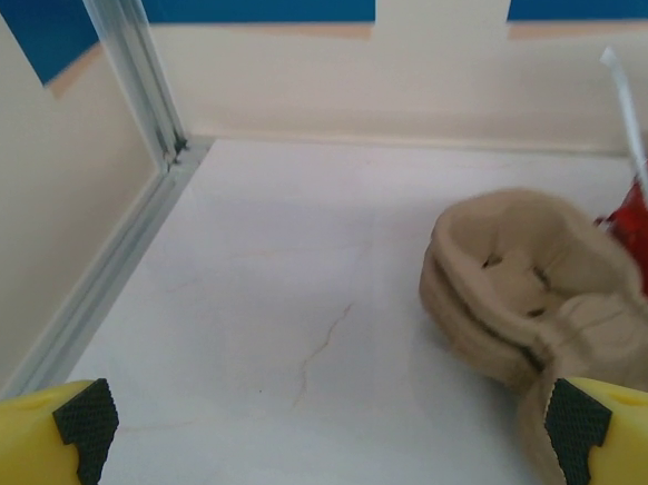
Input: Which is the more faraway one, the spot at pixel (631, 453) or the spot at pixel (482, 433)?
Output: spot at pixel (482, 433)
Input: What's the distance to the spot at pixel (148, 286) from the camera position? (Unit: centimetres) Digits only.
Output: 38.9
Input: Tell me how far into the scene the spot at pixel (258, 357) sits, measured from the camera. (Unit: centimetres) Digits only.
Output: 33.3
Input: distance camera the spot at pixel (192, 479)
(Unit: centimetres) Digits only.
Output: 27.7
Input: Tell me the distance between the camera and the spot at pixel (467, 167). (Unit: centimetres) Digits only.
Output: 46.7
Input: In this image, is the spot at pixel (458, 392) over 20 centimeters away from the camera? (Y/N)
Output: Y.
